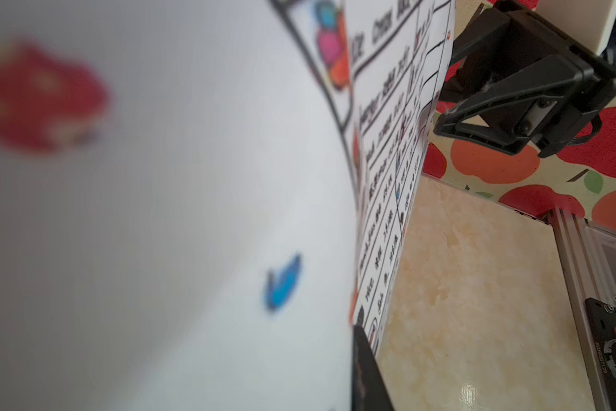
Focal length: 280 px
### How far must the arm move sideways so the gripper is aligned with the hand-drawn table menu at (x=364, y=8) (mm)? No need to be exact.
4 millimetres right

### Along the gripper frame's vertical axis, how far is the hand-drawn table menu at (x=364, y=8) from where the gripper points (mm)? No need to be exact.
92 millimetres up

